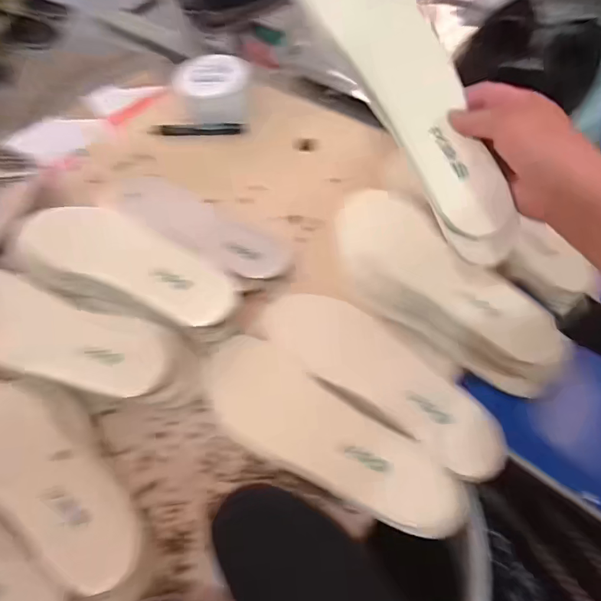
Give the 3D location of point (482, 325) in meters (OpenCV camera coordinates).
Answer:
(0.172, 0.023, 0.395)

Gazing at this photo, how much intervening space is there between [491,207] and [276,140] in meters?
0.399

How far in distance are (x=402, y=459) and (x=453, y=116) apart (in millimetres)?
283

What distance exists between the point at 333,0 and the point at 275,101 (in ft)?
1.189

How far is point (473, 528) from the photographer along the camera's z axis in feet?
1.163

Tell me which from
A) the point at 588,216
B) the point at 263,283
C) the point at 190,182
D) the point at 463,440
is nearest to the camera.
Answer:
the point at 588,216

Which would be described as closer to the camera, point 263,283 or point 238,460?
point 238,460

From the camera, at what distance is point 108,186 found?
56.6 centimetres

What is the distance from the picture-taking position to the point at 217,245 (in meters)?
0.490

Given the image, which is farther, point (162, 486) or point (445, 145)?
point (162, 486)

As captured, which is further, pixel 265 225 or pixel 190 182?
pixel 190 182

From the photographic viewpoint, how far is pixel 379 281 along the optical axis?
460 mm

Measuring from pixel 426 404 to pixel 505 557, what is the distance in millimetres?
214

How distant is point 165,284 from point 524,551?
463 mm

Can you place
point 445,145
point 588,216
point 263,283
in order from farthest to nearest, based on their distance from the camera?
point 263,283
point 445,145
point 588,216

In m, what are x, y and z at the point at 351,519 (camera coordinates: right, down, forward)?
(0.043, 0.185, 0.353)

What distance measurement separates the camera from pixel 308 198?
53.8cm

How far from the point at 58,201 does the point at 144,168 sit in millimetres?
122

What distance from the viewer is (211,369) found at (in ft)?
1.374

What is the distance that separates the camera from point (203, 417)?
0.407 metres

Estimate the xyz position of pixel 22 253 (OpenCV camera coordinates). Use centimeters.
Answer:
(-30.3, -5.1, 45.6)

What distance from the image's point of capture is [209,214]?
52.7 cm

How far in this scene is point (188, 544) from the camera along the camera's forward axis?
0.358m
